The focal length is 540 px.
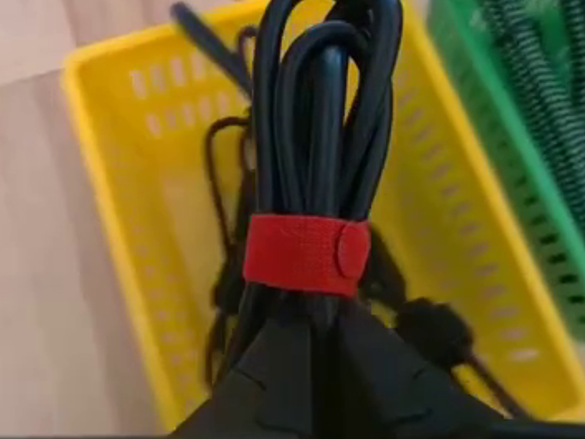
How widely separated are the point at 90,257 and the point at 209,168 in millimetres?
58

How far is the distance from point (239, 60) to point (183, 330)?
0.087 metres

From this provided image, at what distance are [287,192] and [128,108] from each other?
0.106 meters

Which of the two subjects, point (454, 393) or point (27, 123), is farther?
point (27, 123)

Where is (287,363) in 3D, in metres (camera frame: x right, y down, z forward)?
(-0.001, 0.021, 0.076)

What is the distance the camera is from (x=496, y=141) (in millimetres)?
182

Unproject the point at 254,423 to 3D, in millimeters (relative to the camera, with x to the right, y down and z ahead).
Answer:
(-4, 23, 59)

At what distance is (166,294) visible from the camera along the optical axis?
170mm

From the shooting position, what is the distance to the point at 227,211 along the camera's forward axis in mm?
212

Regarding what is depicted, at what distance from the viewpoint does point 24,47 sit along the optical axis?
0.733 feet

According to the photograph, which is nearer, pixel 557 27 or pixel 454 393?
pixel 454 393

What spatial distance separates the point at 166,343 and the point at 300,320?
7.2 cm

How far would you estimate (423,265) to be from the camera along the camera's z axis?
21.0cm

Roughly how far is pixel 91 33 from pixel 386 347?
0.202 meters

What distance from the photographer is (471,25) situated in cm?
17.7

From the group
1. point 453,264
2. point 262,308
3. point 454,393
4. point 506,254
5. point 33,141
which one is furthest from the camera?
point 33,141

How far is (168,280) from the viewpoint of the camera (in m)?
0.178

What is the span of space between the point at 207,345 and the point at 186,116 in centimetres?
8.4

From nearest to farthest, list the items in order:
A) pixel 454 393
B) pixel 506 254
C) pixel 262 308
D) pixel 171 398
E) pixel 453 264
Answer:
1. pixel 454 393
2. pixel 262 308
3. pixel 171 398
4. pixel 506 254
5. pixel 453 264

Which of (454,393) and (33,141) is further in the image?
(33,141)

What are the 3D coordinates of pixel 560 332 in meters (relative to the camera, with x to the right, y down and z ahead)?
(0.075, 0.032, 0.154)

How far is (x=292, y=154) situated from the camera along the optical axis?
0.102m

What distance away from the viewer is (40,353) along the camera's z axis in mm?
195
